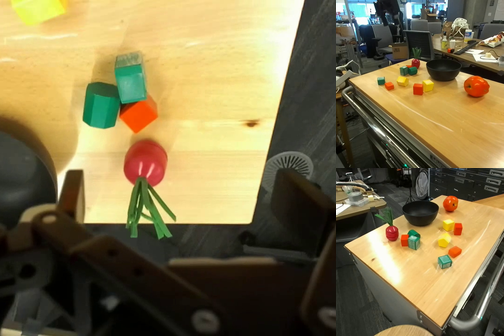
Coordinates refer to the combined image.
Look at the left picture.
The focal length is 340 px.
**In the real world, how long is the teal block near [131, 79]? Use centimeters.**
5.1 centimeters

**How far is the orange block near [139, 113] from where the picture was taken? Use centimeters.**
38.6 centimeters

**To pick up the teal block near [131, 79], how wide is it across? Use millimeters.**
31 millimeters

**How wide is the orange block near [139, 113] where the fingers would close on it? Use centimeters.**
4.2 centimeters

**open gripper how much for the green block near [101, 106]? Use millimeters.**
41 millimeters

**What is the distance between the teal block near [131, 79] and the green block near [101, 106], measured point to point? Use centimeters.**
4.7 centimeters

